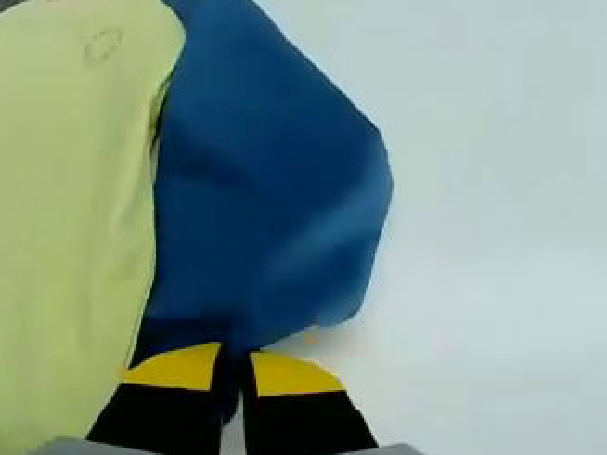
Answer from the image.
[INFO] the blue sleeve at pixel (266, 169) distance from viewpoint: 16.4 cm
[INFO] camera-to-pixel (54, 108) distance: 19.5 cm
[INFO] measured depth of pixel (58, 227): 16.1 cm
[INFO] distance the blue sleeve at pixel (266, 169) to pixel (440, 106): 10.8 cm
[INFO] camera proximity pixel (284, 149) vs pixel (45, 13): Pixel (284, 149)
